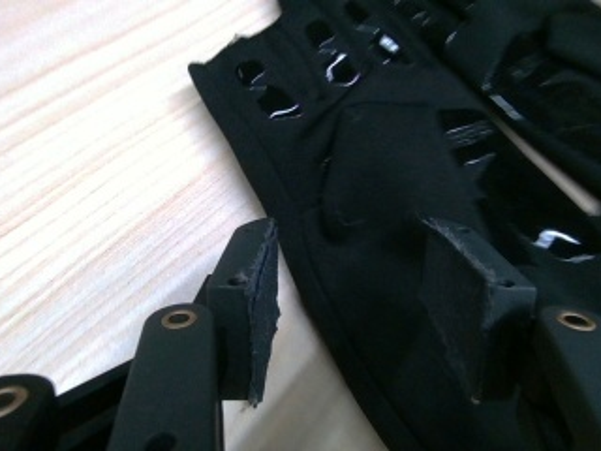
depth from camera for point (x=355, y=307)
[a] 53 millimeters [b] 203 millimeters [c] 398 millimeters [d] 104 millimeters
[d]
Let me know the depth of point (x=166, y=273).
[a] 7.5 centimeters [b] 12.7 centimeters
[b]
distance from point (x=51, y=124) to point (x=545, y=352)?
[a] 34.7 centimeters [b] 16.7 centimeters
[b]
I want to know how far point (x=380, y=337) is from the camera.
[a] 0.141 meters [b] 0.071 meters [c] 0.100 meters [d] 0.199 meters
[c]
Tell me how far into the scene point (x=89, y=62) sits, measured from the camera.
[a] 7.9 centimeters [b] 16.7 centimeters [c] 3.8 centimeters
[b]
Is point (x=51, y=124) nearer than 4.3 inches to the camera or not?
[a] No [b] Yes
[a]
